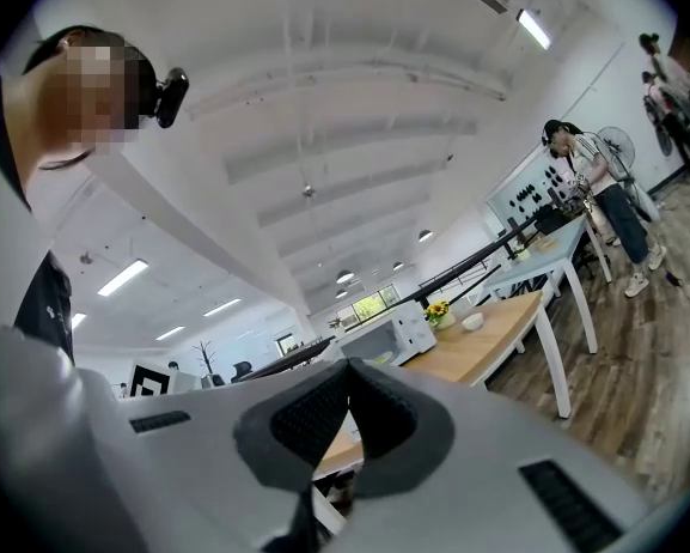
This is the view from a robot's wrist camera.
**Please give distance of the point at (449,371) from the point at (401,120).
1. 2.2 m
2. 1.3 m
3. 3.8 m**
3.

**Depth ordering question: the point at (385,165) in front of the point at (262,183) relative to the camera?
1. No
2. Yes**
1.

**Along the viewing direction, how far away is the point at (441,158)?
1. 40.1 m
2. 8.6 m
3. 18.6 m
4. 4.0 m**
4.

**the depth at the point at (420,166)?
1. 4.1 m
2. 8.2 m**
1.

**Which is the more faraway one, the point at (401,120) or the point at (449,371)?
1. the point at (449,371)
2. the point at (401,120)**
2.

